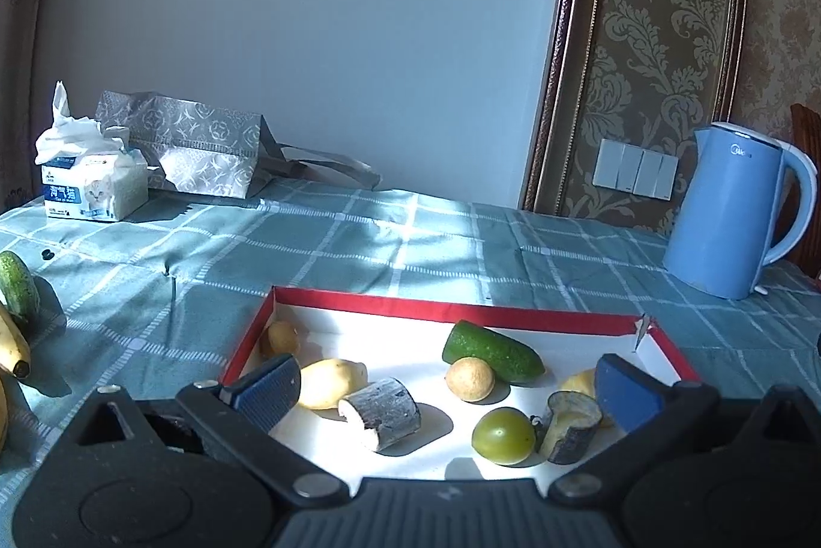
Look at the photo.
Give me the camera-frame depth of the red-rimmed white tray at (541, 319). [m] 0.357 m.
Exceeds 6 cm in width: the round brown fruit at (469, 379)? No.
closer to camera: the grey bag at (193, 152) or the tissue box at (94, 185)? The tissue box.
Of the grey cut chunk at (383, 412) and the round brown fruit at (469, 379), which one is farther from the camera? The round brown fruit.
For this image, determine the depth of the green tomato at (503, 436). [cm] 22.7 cm.
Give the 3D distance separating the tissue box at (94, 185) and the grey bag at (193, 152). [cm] 15.9 cm.
